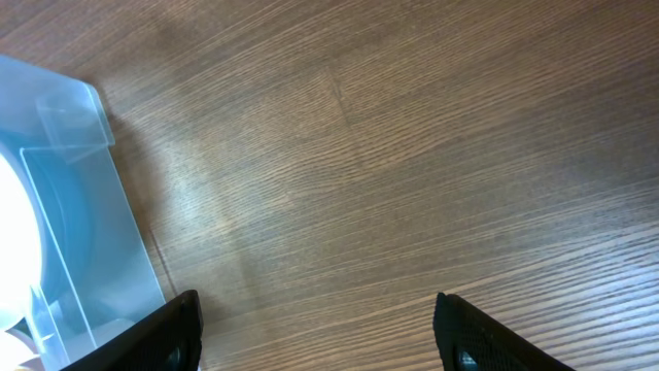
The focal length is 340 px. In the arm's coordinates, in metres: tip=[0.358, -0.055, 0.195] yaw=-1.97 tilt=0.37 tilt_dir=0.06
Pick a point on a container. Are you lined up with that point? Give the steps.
Container: at (85, 289)
Going straight down, the gripper lands at: (367, 201)
Error right in the image ≈ -0.204 m
Error up in the image ≈ -0.059 m
Image right, in the arm's axes = (cos(yaw), sin(yaw)) = (cos(-1.97), sin(-1.97)) = (-0.389, -0.921)
Image up, in the arm's axes = (-sin(yaw), cos(yaw)) = (0.921, -0.389)
Move = error right × image right + error up × image up = -0.204 × (-0.389, -0.921) + (-0.059) × (0.921, -0.389) = (0.025, 0.211) m
Target = tip + move = (0.358, -0.055) + (0.025, 0.211) = (0.383, 0.156) m
Length of the move = √(0.025² + 0.211²) = 0.212 m
Lined up (within 0.02 m)? 0.212 ≥ 0.02, so no
